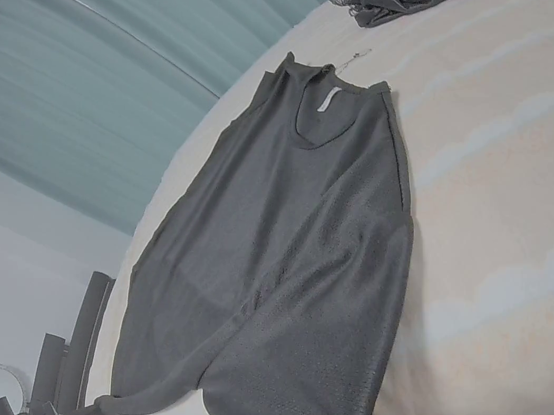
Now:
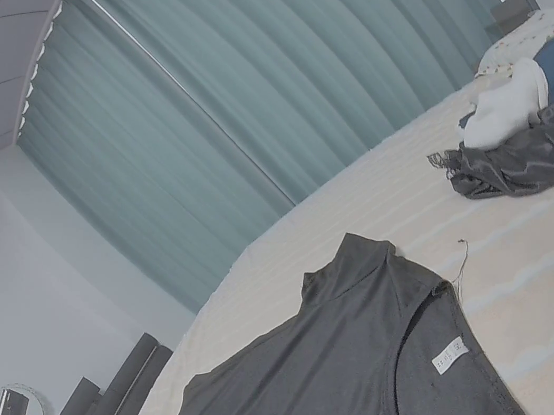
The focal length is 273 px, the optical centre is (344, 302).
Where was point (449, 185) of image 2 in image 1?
[354, 23]
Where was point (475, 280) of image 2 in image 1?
[364, 76]
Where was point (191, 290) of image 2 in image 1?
[130, 215]
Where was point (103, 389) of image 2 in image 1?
[68, 339]
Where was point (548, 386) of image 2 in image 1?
[421, 118]
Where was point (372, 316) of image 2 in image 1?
[272, 135]
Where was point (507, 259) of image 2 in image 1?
[394, 54]
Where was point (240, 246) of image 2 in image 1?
[170, 155]
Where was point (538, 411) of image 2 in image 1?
[410, 138]
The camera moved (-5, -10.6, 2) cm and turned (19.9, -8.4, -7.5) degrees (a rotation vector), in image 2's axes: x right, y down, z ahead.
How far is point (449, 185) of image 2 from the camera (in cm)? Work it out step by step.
Match in image 1: (354, 23)
Lens distortion: too large to triangulate
Estimated depth ≈ 42.4 cm
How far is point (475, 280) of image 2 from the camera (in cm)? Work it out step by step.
Match in image 1: (364, 76)
Lens distortion: too large to triangulate
Estimated depth ≈ 25.5 cm
